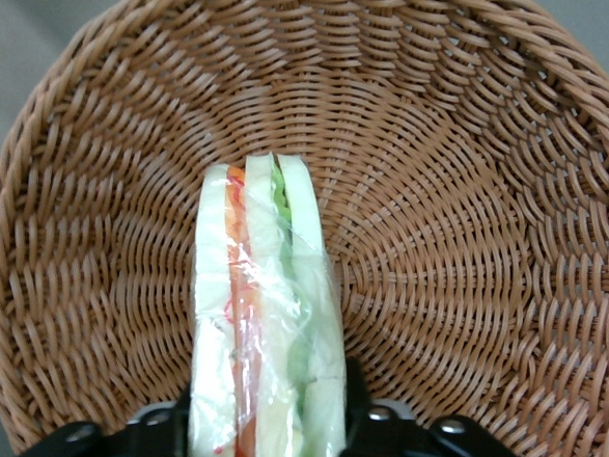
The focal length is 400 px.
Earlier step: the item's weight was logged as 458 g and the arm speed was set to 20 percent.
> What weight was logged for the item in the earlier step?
The logged weight was 458 g.
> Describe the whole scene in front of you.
I'm looking down at a round, brown woven basket. A sandwich in clear plastic wrap, with white bread and layers of orange-red and green filling, is between my black gripper fingers. A plain grey surface shows at the corners beyond the basket's rim.
> If I'm looking through this camera, how far away is the sandwich at (x=268, y=328) (centimetres)? Leave out the unit.
13.1
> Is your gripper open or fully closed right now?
My gripper is open, with its black fingers apart on either side of the wrapped item.
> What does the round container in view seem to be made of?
Woven wicker or rattan.
